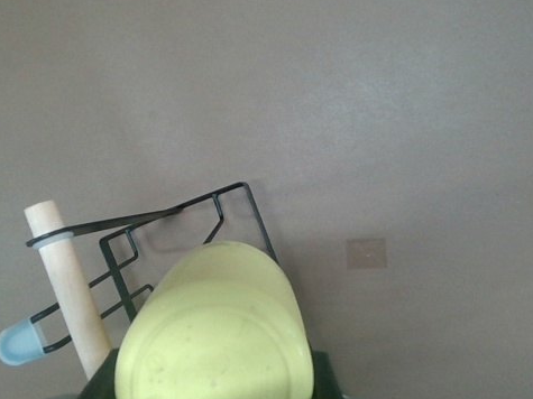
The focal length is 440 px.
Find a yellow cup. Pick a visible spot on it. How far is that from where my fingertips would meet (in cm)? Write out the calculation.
Where the fingertips would meet: at (222, 371), depth ~ 16.4 cm
Yellow cup: at (214, 365), depth ~ 12.3 cm
Forward = object depth - fingertip depth = 12.3 - 16.4 = -4.1 cm
Right of the fingertips ~ 0.1 cm
Down from the fingertips ~ -1.6 cm
Total distance = sqrt(forward**2 + right**2 + down**2) = sqrt((-4.1)**2 + 0.1**2 + (-1.6)**2) = 4.4 cm
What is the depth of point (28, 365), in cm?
37.9
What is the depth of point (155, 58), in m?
0.348
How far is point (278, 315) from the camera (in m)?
0.129
